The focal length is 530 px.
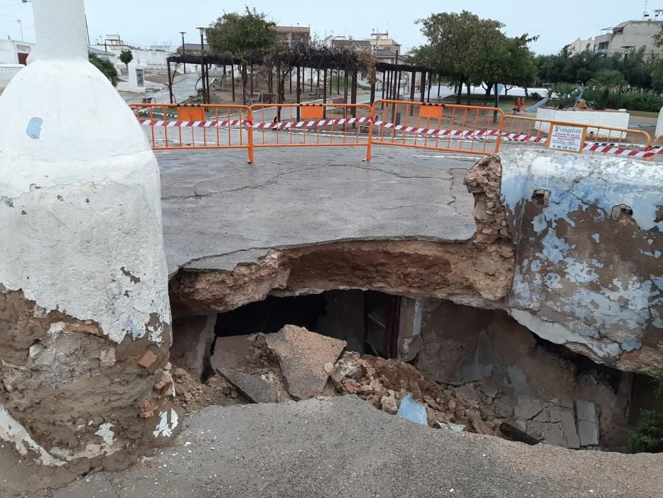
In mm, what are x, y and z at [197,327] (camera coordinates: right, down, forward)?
(-1458, 852, 5738)

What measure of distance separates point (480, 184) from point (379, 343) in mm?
3248

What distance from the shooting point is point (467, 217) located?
6.61 metres

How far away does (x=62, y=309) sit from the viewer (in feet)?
9.32

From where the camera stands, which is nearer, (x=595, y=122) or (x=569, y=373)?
(x=569, y=373)

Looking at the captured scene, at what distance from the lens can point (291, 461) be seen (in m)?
3.28

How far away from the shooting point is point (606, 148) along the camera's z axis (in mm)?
9859

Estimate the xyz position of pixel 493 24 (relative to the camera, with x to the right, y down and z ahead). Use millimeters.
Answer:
(8370, -11582, 27312)

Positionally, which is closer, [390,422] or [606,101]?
[390,422]

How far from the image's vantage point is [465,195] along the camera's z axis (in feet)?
25.1

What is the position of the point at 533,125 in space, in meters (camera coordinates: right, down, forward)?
(8.78, -5.36, 23.00)

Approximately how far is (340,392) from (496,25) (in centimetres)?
2710

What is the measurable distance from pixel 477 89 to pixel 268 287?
52.3m

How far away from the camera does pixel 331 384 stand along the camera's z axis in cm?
516

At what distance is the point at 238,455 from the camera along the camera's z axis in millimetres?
3297

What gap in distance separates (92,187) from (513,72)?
2733cm

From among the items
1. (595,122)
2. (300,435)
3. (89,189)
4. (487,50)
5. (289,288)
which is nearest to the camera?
(89,189)

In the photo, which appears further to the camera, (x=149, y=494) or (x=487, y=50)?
(x=487, y=50)

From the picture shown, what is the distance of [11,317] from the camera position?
2873mm

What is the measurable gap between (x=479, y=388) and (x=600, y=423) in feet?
5.13

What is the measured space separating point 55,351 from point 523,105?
35722mm

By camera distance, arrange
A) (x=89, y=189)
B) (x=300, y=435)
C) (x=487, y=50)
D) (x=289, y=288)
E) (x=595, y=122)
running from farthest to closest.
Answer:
(x=487, y=50)
(x=595, y=122)
(x=289, y=288)
(x=300, y=435)
(x=89, y=189)

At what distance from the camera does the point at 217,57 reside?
73.5ft
